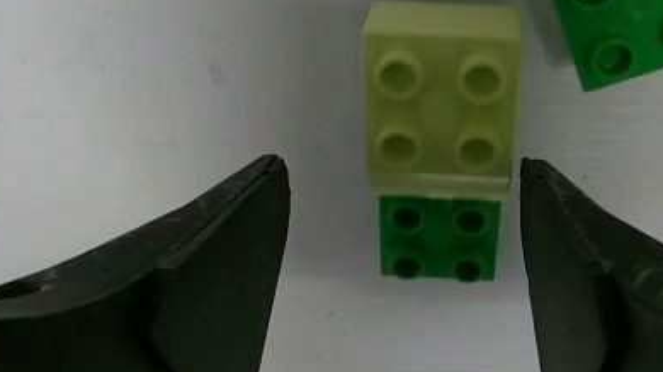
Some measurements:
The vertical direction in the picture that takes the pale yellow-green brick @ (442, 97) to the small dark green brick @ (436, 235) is down.
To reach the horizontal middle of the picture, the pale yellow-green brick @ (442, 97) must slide left.
